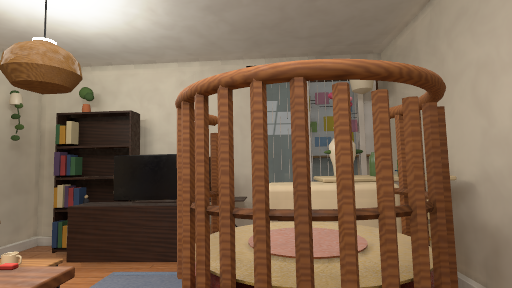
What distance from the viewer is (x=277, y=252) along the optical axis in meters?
1.285

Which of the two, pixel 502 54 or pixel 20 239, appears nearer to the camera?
pixel 502 54

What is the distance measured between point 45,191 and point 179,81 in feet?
8.966

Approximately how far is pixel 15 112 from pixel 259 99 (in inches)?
188.74

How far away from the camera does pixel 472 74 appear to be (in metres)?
2.420

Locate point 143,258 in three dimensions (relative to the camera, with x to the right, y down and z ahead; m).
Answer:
(-1.356, 1.380, 3.495)

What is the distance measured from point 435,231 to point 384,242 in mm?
271

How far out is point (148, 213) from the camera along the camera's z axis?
353.5 cm

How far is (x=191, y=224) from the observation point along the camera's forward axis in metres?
1.194

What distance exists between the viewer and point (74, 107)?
4.653 m

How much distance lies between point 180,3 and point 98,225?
276.6 centimetres

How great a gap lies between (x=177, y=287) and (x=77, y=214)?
1789 mm

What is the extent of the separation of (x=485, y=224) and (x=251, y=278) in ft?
7.425

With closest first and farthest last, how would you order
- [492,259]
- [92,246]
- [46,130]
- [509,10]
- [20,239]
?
[509,10]
[492,259]
[92,246]
[20,239]
[46,130]

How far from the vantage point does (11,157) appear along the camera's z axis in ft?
13.545

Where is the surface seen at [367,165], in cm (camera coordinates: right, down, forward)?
(165.3, 31.9, 429.8)

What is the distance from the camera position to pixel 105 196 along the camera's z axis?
13.977ft

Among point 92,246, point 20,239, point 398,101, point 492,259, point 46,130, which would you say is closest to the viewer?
point 492,259

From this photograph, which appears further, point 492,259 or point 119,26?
point 119,26

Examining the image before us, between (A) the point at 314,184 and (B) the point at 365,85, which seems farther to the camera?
(B) the point at 365,85

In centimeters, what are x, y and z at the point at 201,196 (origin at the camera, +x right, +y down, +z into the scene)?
(-20.4, 19.7, 108.7)

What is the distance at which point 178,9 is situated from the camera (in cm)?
308.1

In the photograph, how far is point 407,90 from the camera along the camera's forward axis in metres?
3.587
